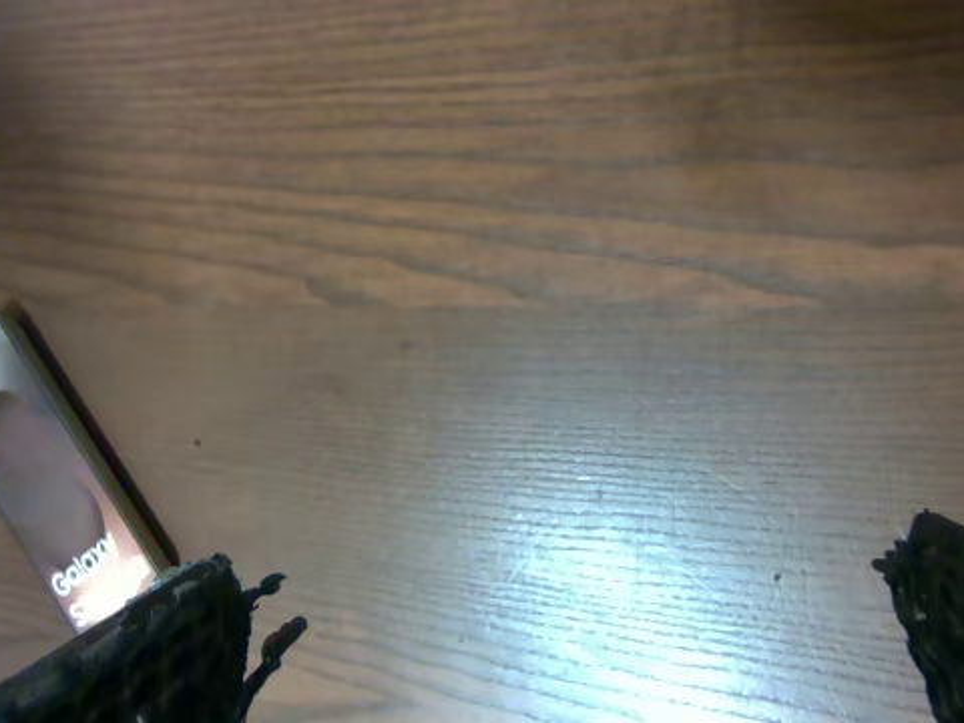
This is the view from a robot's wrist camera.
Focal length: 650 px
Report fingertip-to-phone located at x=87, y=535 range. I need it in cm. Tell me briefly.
33.4cm away.
